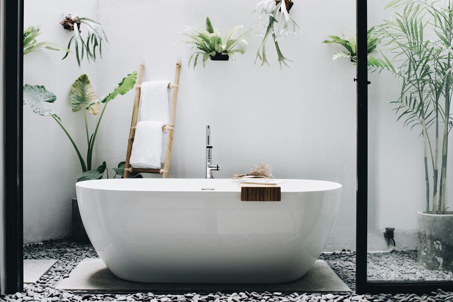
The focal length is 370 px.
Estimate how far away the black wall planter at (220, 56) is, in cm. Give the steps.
Edges: (210, 56), (229, 57)
Physical size ≈ 15.6 cm
Apparent size = √((229 - 210)² + (57 - 56)²) = 19 px
Distance from the camera = focal length · physical size / apparent size = 370 · 15.6 / 19 = 303.8 cm
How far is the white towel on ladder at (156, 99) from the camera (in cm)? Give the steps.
Edges: (154, 80), (154, 121)
Physical size ≈ 33.6 cm
Apparent size = 121 - 80 = 41 px
Distance from the camera = focal length · physical size / apparent size = 370 · 33.6 / 41 = 303.2 cm
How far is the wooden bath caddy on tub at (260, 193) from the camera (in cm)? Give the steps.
Edges: (240, 192), (281, 193)
Physical size ≈ 21.6 cm
Apparent size = √((281 - 240)² + (193 - 192)²) = 41 px
Distance from the camera = focal length · physical size / apparent size = 370 · 21.6 / 41 = 194.9 cm
